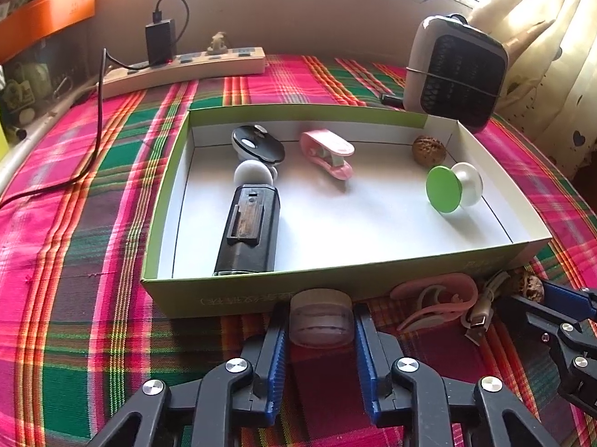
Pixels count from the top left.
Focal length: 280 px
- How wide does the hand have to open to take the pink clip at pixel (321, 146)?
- I'd say 2.5 cm.
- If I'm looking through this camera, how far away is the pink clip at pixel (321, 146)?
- 18.4 cm or so.
